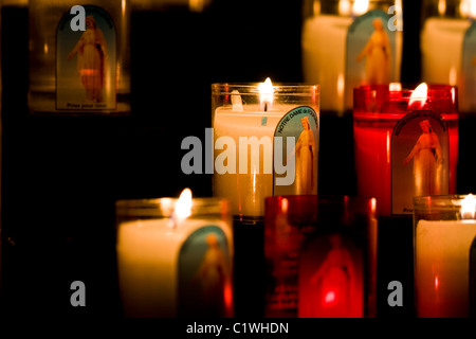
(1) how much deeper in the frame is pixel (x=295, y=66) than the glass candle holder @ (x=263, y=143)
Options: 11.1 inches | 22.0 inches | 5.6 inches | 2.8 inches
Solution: 5.6 inches
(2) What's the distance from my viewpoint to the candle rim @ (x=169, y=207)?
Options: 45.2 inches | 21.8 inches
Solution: 21.8 inches
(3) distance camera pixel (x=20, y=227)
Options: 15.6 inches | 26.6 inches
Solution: 26.6 inches
